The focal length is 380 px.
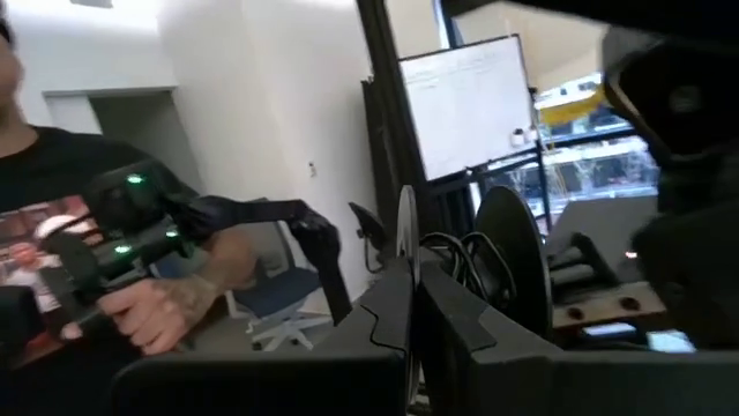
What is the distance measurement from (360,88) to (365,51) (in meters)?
0.328

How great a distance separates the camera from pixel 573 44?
9.016 feet

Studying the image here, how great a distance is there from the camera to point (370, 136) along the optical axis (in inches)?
122.26

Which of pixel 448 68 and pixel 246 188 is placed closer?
pixel 448 68

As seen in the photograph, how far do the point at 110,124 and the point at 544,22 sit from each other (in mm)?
3486

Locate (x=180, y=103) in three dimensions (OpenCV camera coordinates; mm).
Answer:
(-1673, -905, 3166)

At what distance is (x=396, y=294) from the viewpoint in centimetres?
7.9

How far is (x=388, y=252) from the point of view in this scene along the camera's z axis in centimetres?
206.1

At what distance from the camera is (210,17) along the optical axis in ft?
8.829

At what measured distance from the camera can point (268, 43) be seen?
2.637 metres

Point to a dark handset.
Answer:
(128, 260)

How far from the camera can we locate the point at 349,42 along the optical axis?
3.066 m

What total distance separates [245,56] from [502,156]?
205.0cm

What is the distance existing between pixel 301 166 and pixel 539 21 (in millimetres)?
2113

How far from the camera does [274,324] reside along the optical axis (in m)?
2.462

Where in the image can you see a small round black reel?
[508, 265]

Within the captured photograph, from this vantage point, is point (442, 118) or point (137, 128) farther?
point (137, 128)

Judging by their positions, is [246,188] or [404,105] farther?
[246,188]

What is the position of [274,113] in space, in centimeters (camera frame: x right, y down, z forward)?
(-72.6, -68.0, 265.1)
